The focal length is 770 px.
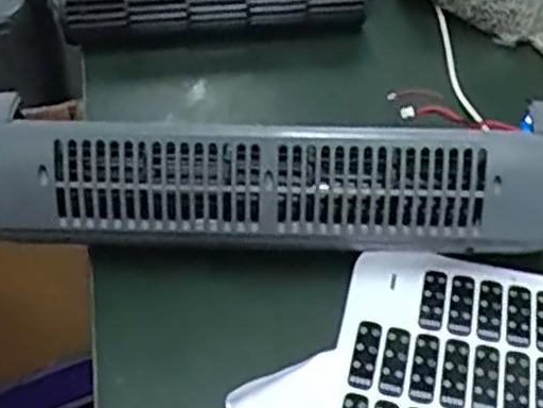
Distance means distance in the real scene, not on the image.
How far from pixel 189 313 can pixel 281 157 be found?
0.09m

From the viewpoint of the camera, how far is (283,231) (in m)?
0.41

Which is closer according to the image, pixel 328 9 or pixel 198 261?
pixel 198 261

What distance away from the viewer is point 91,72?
0.53 m

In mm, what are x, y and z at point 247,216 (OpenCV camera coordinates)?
(-12, 6, 404)

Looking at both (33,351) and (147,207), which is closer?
(147,207)

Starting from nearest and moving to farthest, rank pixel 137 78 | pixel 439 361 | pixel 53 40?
pixel 439 361, pixel 137 78, pixel 53 40

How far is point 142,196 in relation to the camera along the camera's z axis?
40.4 cm

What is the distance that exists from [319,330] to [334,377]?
2.6 cm

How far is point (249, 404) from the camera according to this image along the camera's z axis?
37.1 centimetres

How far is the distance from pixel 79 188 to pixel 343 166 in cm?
13.7

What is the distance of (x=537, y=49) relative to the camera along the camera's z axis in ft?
1.86

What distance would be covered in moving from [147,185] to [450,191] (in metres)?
0.15

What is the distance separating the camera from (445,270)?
1.395 ft

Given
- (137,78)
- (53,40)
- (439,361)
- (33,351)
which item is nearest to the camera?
(439,361)

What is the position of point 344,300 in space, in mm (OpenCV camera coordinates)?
(39, 51, 413)

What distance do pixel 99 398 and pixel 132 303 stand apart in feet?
0.17

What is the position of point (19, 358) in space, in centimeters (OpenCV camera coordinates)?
(-35.1, 21.5, 108.6)

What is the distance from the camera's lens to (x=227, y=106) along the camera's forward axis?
0.55 m

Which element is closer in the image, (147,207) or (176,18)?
(147,207)

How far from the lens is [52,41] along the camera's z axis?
82.0cm

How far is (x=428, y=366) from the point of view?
386 mm

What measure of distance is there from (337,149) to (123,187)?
11.1cm
